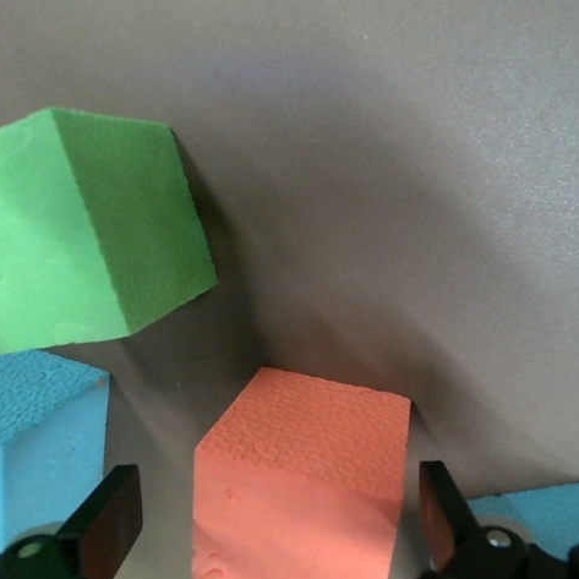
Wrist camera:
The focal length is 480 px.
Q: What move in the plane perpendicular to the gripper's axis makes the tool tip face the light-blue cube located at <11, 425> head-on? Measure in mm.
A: left by 90 mm, then up by 17 mm
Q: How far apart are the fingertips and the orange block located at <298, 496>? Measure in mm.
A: about 41 mm
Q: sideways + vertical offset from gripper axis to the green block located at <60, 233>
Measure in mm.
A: left by 54 mm, then up by 80 mm
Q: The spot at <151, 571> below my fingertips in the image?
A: yes
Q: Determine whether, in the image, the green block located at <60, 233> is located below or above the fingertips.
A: above
